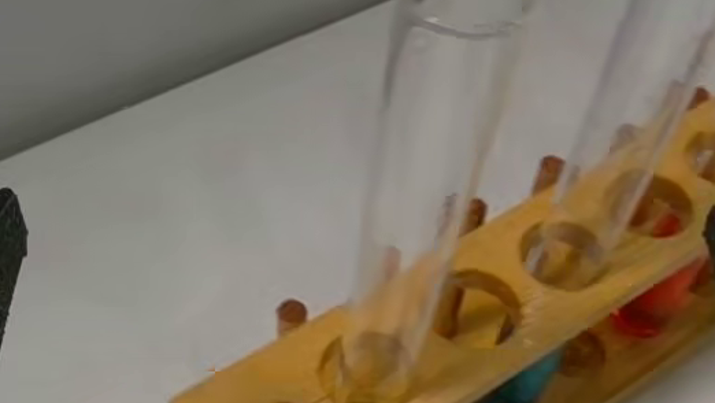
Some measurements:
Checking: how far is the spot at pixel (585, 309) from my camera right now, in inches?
8.5
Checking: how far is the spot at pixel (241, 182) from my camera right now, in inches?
14.0
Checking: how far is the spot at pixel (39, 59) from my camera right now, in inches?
14.0
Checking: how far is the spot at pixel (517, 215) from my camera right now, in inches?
8.9
